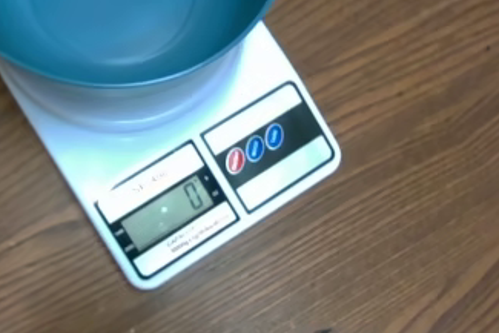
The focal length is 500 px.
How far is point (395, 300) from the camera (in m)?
0.32
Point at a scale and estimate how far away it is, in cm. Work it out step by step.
Position in the image: (186, 155)
Edge pixels: (66, 178), (279, 47)
Apparent span = √((279 - 66)² + (178 - 47)²) = 250 px
Actual span ≈ 15.0 cm
Depth = focal length · actual span / apparent span = 500 · 15.0 / 250 = 30.0 cm
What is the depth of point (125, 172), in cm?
28.4
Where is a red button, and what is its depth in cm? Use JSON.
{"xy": [234, 158], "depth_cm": 29.6}
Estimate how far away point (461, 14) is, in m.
0.35
